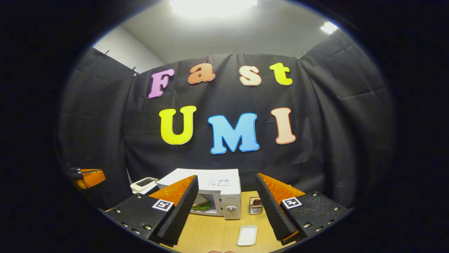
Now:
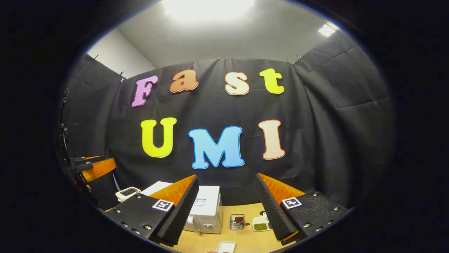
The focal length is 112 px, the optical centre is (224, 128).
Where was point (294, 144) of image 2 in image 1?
[303, 130]
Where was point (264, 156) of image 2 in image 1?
[277, 141]
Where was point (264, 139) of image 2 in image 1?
[276, 125]
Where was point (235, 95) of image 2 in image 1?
[249, 85]
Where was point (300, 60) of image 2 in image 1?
[305, 56]
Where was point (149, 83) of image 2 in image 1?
[166, 76]
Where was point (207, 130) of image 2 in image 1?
[225, 116]
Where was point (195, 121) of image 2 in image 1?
[213, 108]
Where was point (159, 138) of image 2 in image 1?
[179, 126]
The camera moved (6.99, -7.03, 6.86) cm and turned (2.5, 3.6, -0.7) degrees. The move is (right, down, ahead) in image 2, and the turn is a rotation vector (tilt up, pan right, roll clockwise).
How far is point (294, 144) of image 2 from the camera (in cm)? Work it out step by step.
In image 1: (303, 130)
Lens distortion: too large to triangulate
Depth ≈ 69.5 cm
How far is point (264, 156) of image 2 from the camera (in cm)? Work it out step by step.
In image 1: (277, 141)
Lens distortion: too large to triangulate
Depth ≈ 68.9 cm
